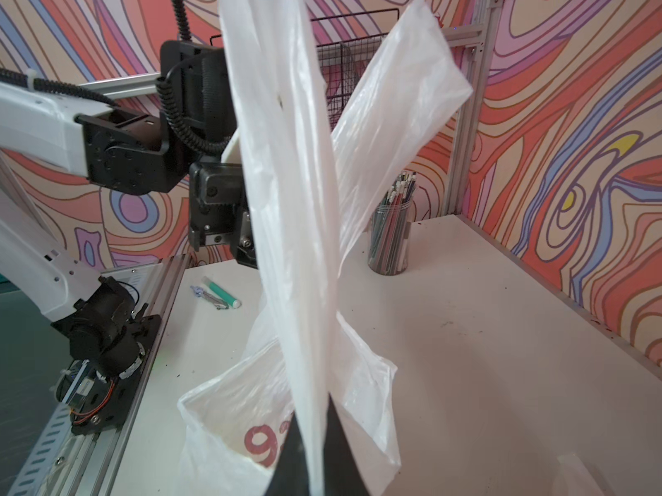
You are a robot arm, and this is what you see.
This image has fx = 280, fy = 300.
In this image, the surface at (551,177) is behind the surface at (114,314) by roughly 0.156 m.
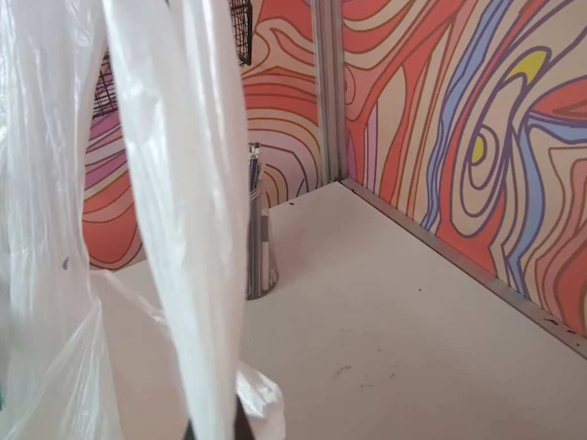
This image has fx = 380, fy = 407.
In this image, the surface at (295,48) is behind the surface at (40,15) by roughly 0.501 m.
